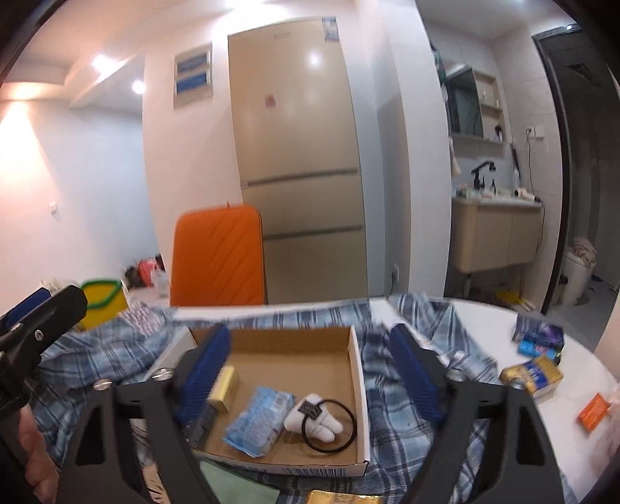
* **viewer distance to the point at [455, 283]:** 159.7 cm.
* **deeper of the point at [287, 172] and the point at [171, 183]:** The point at [171, 183].
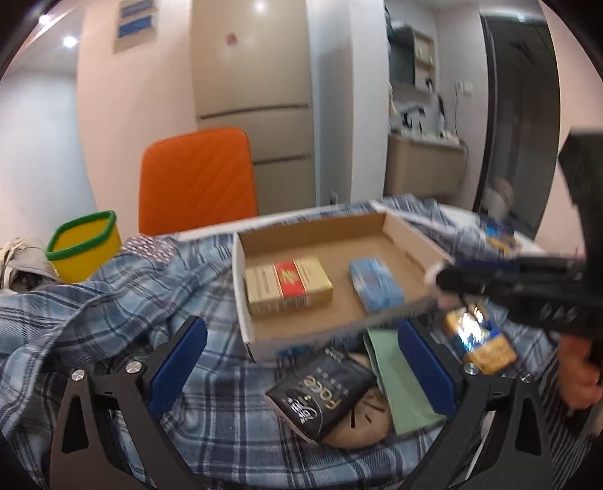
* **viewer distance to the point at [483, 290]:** 11.0 cm.
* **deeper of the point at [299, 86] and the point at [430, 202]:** The point at [299, 86].
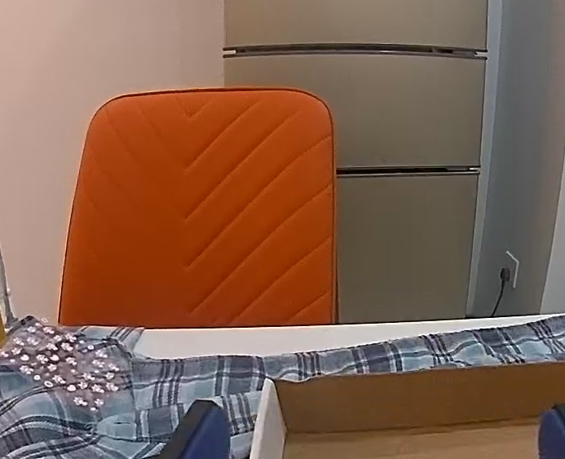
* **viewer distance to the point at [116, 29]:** 137.1 cm.
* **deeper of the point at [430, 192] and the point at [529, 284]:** The point at [529, 284].
